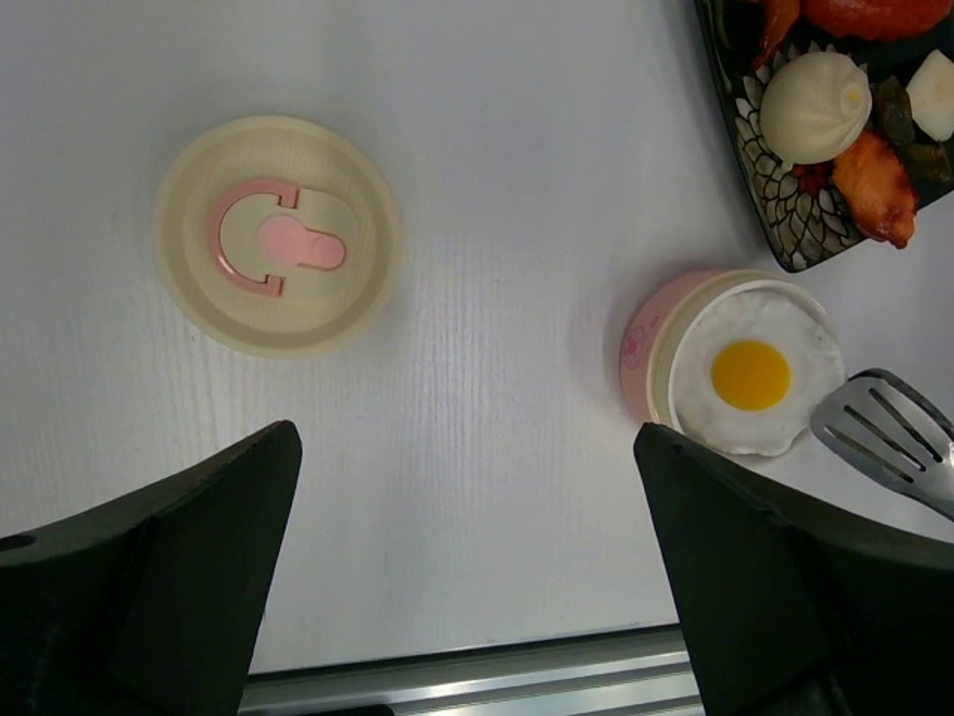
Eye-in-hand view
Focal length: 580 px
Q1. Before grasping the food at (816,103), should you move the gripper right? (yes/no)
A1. Yes.

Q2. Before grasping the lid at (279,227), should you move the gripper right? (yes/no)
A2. No.

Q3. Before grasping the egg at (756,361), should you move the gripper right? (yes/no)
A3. Yes.

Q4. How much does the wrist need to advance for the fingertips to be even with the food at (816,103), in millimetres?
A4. Approximately 223 mm.

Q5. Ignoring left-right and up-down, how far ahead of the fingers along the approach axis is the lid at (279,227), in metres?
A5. Approximately 0.147 m.

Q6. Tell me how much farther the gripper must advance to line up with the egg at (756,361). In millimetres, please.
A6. Approximately 125 mm.

